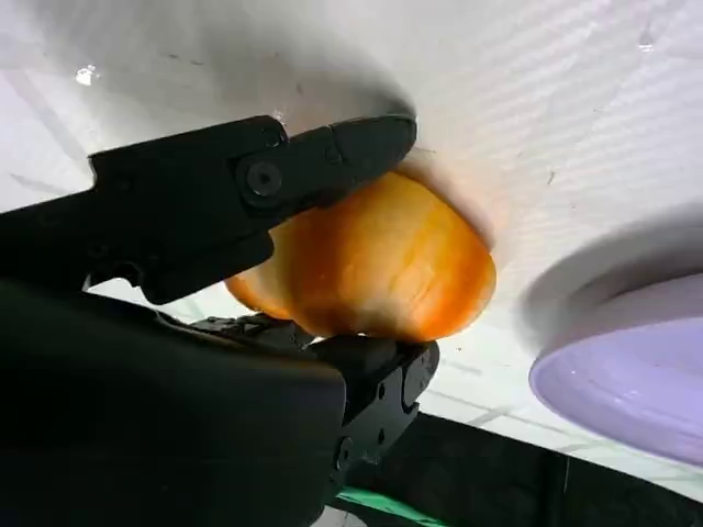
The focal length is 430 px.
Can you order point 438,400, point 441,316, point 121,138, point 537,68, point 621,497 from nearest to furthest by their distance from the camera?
point 537,68, point 441,316, point 121,138, point 438,400, point 621,497

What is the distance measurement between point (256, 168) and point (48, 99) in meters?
0.138

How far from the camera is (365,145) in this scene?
0.098m

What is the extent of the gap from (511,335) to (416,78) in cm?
16.1

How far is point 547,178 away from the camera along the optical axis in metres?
0.131

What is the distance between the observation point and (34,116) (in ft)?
0.584

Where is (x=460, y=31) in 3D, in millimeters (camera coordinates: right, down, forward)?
(25, -55, 99)

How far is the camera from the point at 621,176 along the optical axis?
122 mm

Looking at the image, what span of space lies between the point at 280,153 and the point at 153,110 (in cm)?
9.6

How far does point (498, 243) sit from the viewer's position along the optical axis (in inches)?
6.52

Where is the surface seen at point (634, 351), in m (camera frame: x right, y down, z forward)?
(0.130, 0.039, 0.196)

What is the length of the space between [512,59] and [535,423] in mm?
343

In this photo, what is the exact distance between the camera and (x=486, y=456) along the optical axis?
2.217 feet

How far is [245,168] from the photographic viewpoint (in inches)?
3.16

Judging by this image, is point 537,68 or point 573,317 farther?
point 573,317

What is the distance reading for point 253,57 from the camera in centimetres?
12.3

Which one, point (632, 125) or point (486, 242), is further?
point (486, 242)

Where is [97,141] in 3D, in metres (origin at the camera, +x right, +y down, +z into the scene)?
(-0.108, -0.054, 0.181)

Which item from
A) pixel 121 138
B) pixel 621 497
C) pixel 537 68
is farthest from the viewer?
pixel 621 497

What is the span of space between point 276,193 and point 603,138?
0.292ft

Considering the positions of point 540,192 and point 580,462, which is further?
point 580,462

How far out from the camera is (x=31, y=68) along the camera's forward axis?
152 millimetres

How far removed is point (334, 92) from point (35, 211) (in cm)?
8.7
